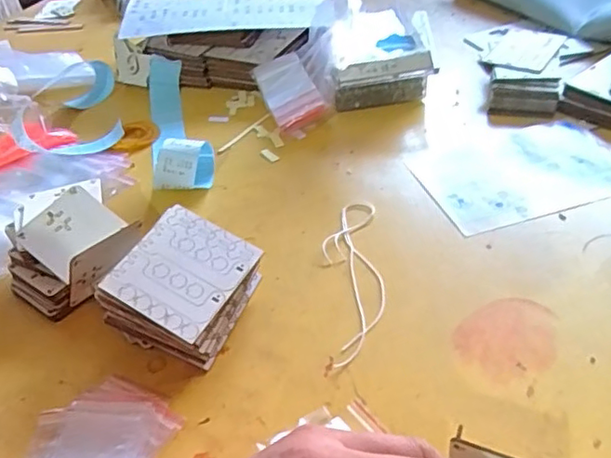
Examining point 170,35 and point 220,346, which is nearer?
point 220,346

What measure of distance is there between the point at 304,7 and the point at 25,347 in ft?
1.892

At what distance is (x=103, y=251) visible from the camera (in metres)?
0.503

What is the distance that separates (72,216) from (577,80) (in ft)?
1.903

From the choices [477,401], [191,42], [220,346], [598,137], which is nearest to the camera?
[477,401]

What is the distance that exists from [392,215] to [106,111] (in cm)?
46.0

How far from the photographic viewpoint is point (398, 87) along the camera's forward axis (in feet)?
2.447

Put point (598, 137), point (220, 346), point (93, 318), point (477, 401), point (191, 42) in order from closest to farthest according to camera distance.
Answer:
1. point (477, 401)
2. point (220, 346)
3. point (93, 318)
4. point (598, 137)
5. point (191, 42)

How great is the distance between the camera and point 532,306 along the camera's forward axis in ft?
1.597

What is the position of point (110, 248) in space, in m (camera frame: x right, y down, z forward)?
(-0.170, 0.017, 0.509)

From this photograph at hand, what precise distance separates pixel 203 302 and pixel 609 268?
0.343 metres

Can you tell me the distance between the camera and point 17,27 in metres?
1.145

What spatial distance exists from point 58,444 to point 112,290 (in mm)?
116

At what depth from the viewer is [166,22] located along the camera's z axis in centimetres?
81.2

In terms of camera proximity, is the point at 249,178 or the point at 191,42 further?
the point at 191,42

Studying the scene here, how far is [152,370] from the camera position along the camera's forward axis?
468mm

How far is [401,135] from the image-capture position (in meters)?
0.724

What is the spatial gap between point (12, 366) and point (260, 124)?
1.343ft

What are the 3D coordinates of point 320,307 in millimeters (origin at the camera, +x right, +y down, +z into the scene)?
(13, 68, 509)

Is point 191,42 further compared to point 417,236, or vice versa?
point 191,42

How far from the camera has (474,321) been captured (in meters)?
0.479

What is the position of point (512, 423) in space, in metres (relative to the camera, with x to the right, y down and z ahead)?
(0.142, 0.133, 0.408)

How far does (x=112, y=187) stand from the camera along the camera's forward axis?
0.686 m
